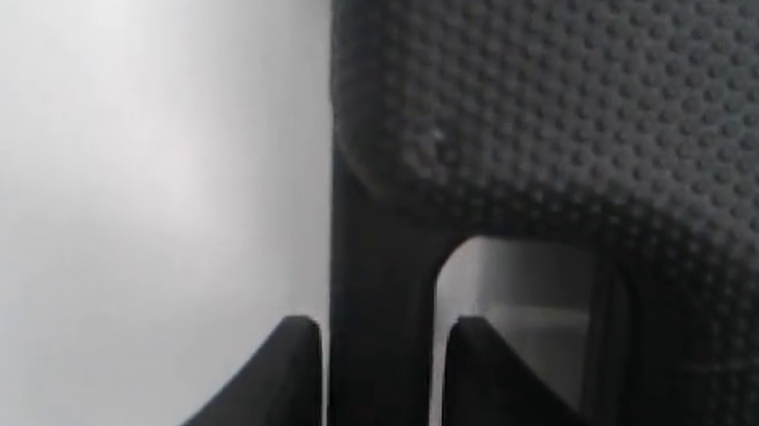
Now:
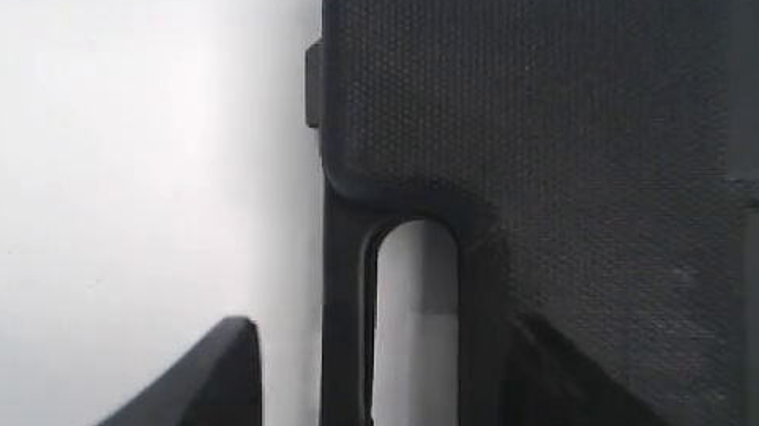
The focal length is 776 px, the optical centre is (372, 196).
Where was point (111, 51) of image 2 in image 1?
out of view
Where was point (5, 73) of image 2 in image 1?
out of view
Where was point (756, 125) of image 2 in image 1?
out of view
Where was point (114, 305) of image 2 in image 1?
out of view
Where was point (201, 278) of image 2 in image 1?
out of view
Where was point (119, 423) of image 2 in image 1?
on the gripper
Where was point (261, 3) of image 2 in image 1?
out of view
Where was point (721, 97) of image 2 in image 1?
out of view
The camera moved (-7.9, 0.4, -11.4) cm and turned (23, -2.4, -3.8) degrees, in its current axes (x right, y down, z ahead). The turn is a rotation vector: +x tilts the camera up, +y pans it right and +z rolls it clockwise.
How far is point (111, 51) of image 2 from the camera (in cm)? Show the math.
Match in image 1: out of view, so can't triangulate
Depth ≈ 26.5 cm
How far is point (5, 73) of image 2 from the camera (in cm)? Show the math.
Match in image 1: out of view, so can't triangulate
Depth ≈ 26.8 cm
